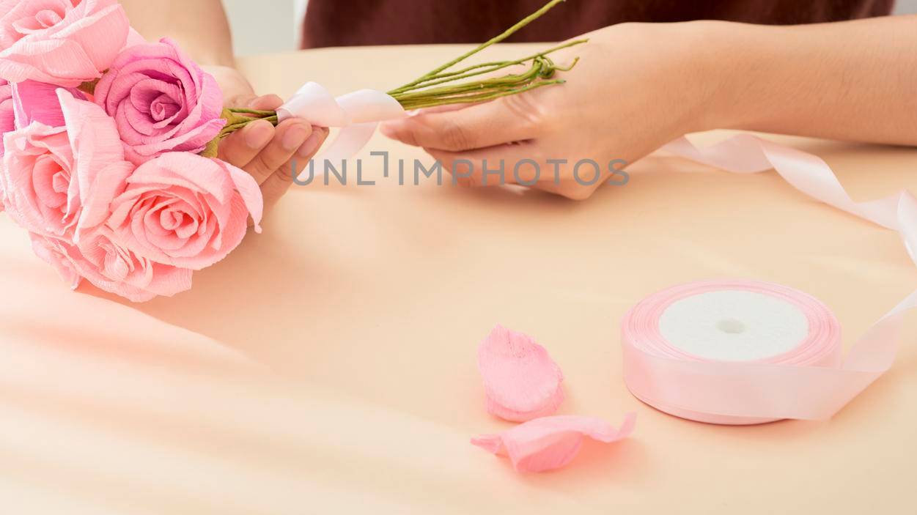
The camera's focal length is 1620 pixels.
Q: the depth at the white spool core? (in centimetres) Roughly is fine.
A: 75
Q: So how far away from us is the bouquet of pink paper roses seen at [135, 129] in this picture? (in centimetres) Roughly is fine.
A: 73
Q: Give me the range from the camera to the point at [39, 32]. (in centimetres) Roughly is fine.
A: 71
Q: How far is the white spool core seen at [733, 326] away from the bouquet of pink paper roses seen at [135, 129]? (in centimetres) Roughly is fine.
A: 29
Q: What's the range from the camera to the point at [150, 439]? (in centimetres) Roughly is fine.
A: 71
Q: what depth is the point at [251, 373] at
(in centimetres) Roughly is fine.
A: 75
Q: Give the 3D distance separating the point at [150, 439] and the point at [251, 373]. (in centimetres) Roughly is fine.
A: 6
